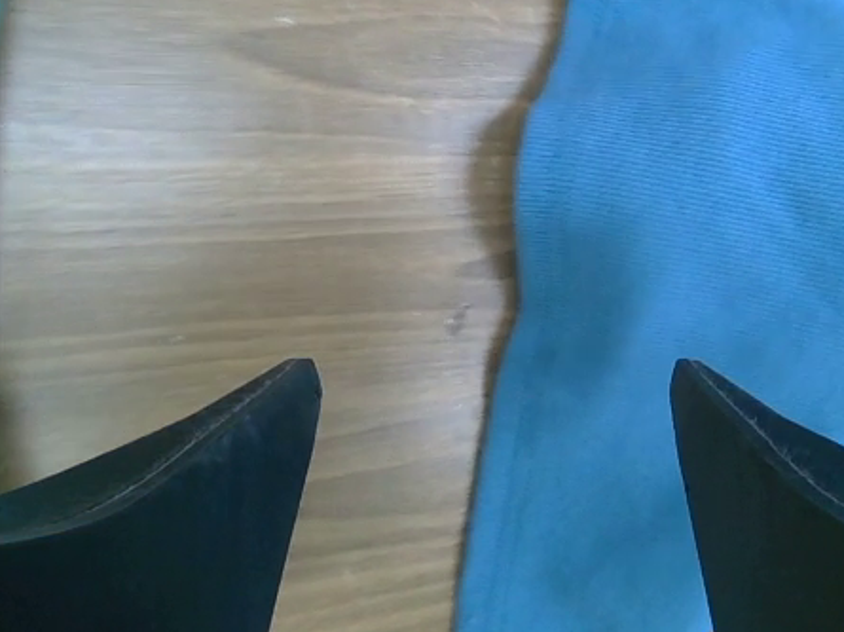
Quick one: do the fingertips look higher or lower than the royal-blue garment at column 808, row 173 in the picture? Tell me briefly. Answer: In the picture, the fingertips appear lower than the royal-blue garment at column 808, row 173.
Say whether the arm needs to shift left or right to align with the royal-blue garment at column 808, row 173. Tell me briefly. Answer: Right, that's it.
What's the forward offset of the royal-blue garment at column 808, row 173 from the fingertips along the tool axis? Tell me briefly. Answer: 76 mm ahead.
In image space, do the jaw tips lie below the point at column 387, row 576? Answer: No.
